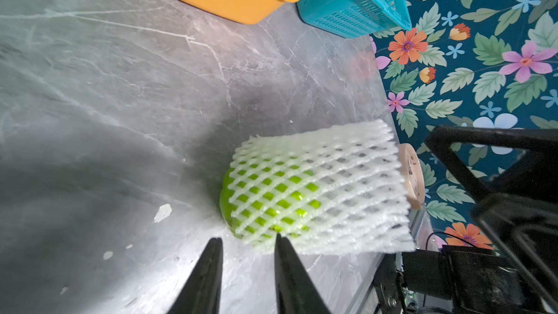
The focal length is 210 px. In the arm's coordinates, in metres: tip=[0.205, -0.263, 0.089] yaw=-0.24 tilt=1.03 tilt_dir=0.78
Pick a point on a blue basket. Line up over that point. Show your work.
Blue basket: at (352, 2)
Spot straight below the gripper: (252, 248)
Gap right in the picture ≈ 0.169 m
Gap up in the picture ≈ 0.259 m
Picture right, in the arm's axes = (cos(yaw), sin(yaw)) = (cos(-0.24), sin(-0.24)) = (0.971, -0.238)
Picture up, in the arm's axes = (-sin(yaw), cos(yaw)) = (0.238, 0.971)
Move = gap right × picture right + gap up × picture up = 0.169 × (0.971, -0.238) + 0.259 × (0.238, 0.971) = (0.226, 0.211) m
Goal = tip + move = (0.205, -0.263) + (0.226, 0.211) = (0.431, -0.052) m
Distance to move = √(0.226² + 0.211²) = 0.309 m
Lined up before the move (within 0.02 m)? 0.309 ≥ 0.02, so no
